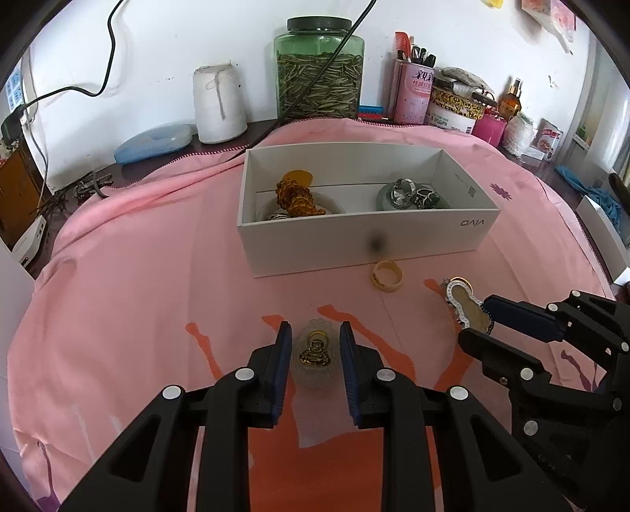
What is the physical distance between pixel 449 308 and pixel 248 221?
14.3cm

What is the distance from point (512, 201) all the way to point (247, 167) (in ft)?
1.026

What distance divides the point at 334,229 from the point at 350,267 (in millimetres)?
40

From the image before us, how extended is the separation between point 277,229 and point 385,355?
0.302ft

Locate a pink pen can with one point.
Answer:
(412, 93)

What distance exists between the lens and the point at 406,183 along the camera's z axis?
18.8 cm

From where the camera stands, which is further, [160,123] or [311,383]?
[160,123]

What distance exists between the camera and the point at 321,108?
0.273 meters

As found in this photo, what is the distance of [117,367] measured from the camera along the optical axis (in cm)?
11.1

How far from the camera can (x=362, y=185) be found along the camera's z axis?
0.217 m

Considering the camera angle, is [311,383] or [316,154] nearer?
[311,383]

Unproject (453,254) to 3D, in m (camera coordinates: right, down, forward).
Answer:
(0.111, -0.011, 0.173)

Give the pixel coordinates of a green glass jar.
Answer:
(319, 71)

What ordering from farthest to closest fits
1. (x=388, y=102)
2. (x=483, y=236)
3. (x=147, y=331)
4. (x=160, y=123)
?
(x=388, y=102), (x=160, y=123), (x=483, y=236), (x=147, y=331)

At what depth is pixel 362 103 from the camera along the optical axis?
0.349 m

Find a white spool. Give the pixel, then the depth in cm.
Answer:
[219,104], 24.6 cm

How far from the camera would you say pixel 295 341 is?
13.0cm

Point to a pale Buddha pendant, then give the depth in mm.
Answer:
[315,353], 124 mm

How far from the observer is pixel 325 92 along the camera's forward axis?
25.4 cm

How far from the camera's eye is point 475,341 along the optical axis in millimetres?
106

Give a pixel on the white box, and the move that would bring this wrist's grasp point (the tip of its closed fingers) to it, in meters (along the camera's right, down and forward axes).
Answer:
(354, 244), offset (0.024, -0.049, 0.015)

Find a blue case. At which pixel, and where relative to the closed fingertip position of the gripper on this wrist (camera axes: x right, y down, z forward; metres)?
(154, 142), offset (-0.249, -0.228, 0.143)

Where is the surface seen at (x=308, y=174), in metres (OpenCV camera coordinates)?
(-0.006, -0.079, 0.194)
